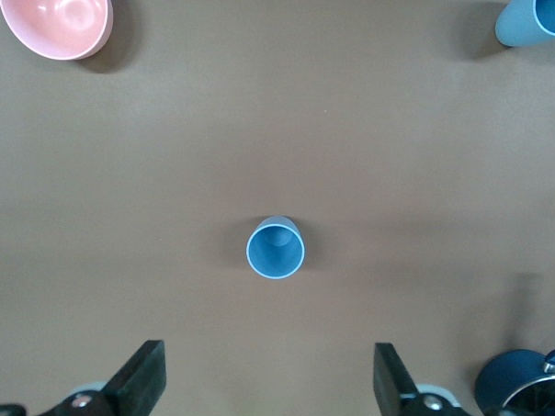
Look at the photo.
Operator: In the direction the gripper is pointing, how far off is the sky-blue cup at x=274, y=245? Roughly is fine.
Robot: 17 in
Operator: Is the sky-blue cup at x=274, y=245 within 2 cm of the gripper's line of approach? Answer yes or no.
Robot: No
